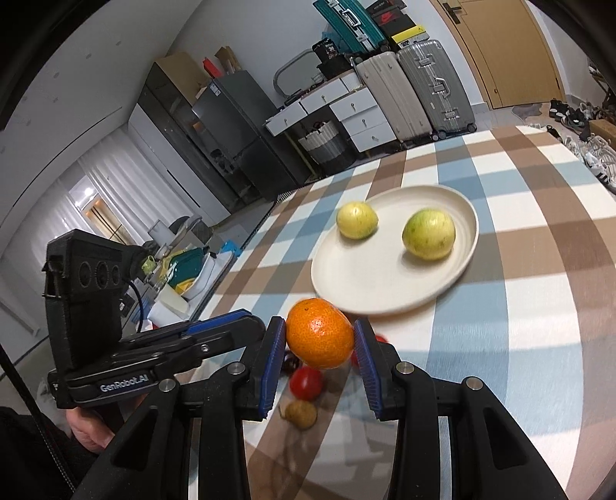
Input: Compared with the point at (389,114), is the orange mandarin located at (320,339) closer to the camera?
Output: Yes.
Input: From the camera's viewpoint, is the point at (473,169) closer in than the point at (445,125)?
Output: Yes.
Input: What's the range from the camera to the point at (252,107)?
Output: 1.63 meters.
